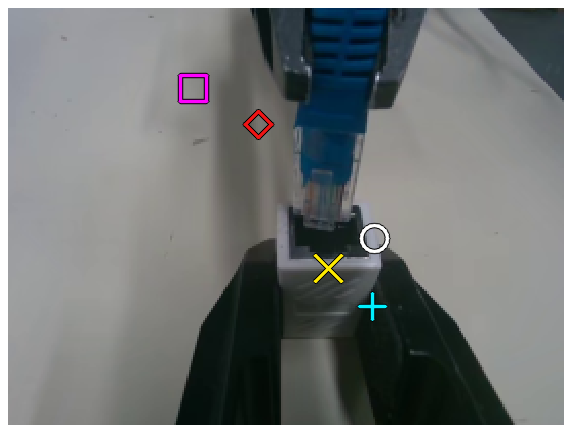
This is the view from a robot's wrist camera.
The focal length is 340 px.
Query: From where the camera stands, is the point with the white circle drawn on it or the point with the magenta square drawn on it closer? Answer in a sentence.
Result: Of the point with the white circle drawn on it and the point with the magenta square drawn on it, the lower depth value goes to the point with the white circle drawn on it.
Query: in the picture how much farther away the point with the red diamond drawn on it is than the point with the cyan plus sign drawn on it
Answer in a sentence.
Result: The point with the red diamond drawn on it sits deeper in the scene than the point with the cyan plus sign drawn on it, by 80 mm.
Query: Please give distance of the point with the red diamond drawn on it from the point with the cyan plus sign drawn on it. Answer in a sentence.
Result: The segment joining the point with the red diamond drawn on it and the point with the cyan plus sign drawn on it has a length of 104 mm.
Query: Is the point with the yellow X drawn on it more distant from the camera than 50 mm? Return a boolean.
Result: true
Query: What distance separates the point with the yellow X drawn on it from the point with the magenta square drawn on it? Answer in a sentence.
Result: A straight line from the point with the yellow X drawn on it to the point with the magenta square drawn on it would be 135 mm long.
